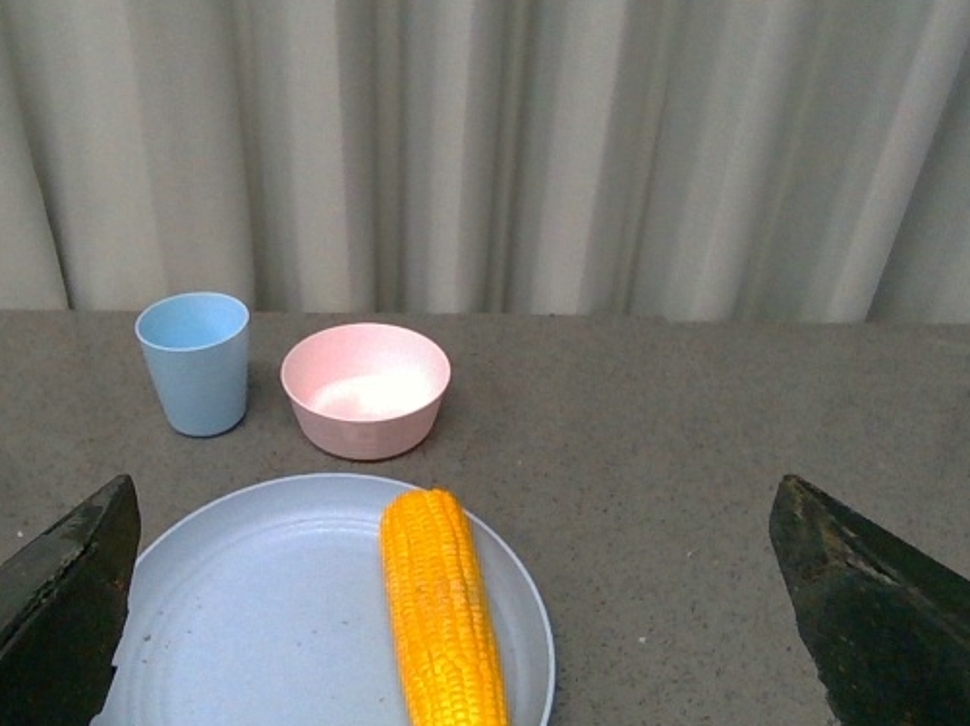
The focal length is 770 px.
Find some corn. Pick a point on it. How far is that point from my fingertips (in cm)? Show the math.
Where the fingertips would meet: at (438, 495), depth: about 10.0 cm
Corn: at (435, 584), depth: about 36.7 cm
Ahead = object depth - fingertip depth = 36.7 - 10.0 = 26.7 cm
Right of the fingertips: about 2.0 cm
Down from the fingertips: about 10.2 cm
Total distance = sqrt(ahead^2 + right^2 + down^2) = sqrt(26.7^2 + 2.0^2 + 10.2^2) = 28.7 cm
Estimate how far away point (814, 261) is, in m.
0.681
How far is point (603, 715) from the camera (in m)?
0.363
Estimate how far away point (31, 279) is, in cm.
69.8
